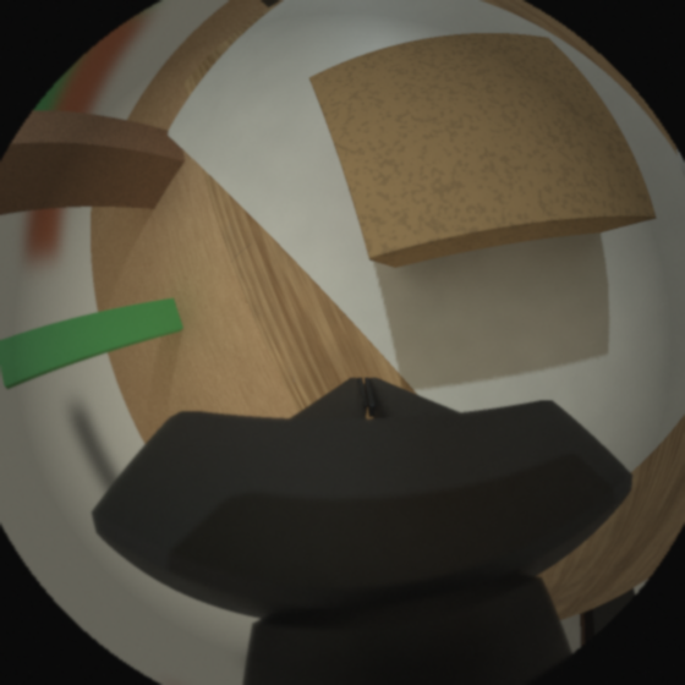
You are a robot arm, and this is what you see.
The depth of the spot at (295, 98) is 12.0 cm.
Of the box at pixel (471, 157) and the spot at (203, 381), nearest the camera position is the box at pixel (471, 157).
The spot at (242, 266) has a depth from the camera of 17.5 cm.
The distance from the spot at (242, 266) to the box at pixel (471, 157) is 17.1 cm.
The estimated depth of the spot at (133, 335) from the camera is 98.1 cm.
A straight line from the spot at (499, 251) to the spot at (133, 335) would be 152.0 cm long.
The direct distance between the spot at (295, 98) and the spot at (203, 381) works out to 153.6 cm.
Looking at the spot at (410, 385) and the spot at (499, 251), the one further back is the spot at (410, 385).
